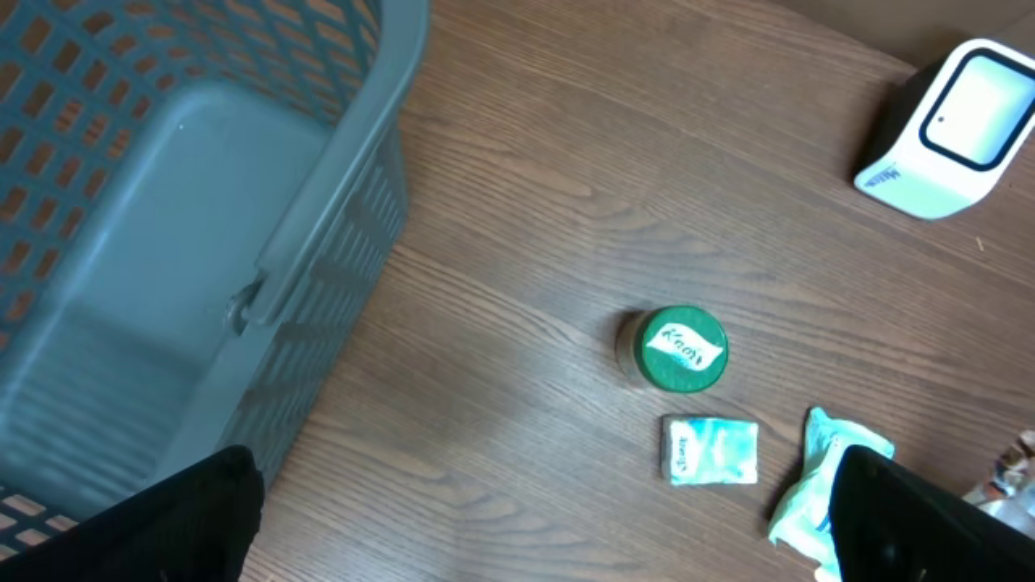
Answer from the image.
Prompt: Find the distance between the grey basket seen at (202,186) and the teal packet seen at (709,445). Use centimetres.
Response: My estimate is 48.0 centimetres.

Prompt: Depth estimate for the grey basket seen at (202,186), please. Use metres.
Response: I'd say 0.445 metres.

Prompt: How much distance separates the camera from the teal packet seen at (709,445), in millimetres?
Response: 435 millimetres from the camera.

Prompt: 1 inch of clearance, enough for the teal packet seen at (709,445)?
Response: no

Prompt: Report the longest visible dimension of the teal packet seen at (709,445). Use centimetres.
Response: 7.7 centimetres end to end.

